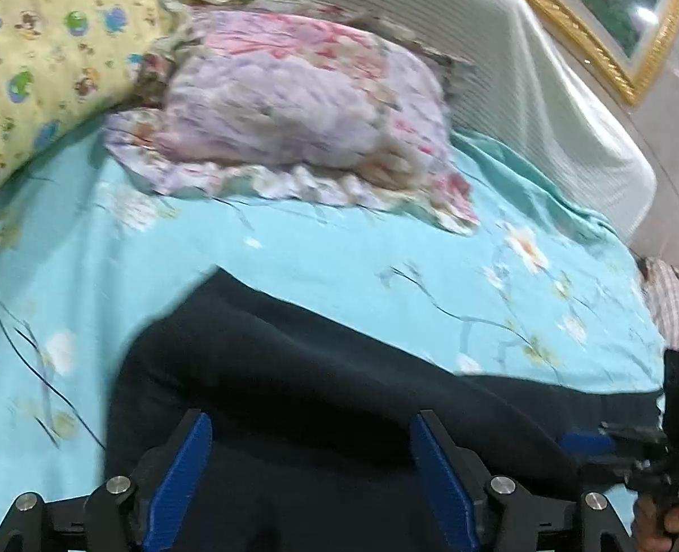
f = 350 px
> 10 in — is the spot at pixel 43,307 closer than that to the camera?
yes
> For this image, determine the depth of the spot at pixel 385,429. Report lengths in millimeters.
178 mm
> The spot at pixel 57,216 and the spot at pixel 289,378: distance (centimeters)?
22.1 cm
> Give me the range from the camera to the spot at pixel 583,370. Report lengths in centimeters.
37.5 cm
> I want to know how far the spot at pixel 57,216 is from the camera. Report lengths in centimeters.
20.3 cm
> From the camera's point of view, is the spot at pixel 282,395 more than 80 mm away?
yes
